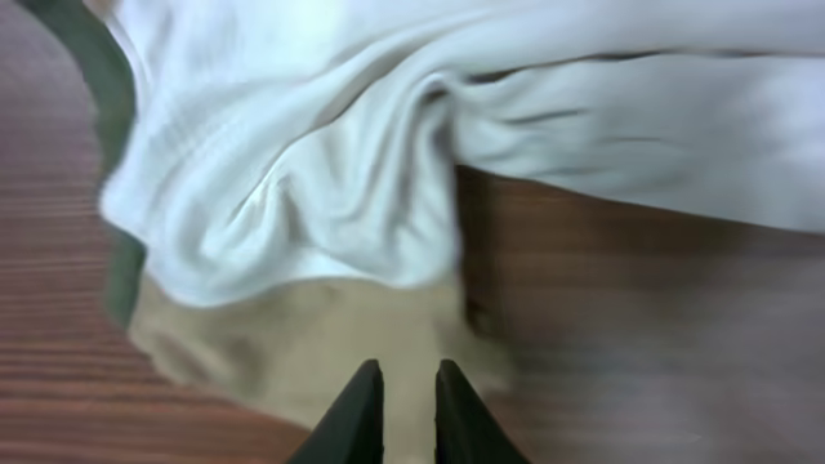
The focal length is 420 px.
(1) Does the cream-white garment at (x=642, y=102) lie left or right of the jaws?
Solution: Right
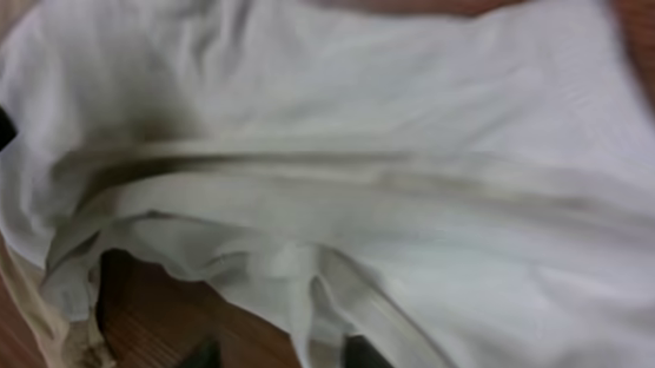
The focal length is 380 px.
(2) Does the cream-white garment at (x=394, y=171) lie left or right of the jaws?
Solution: Right
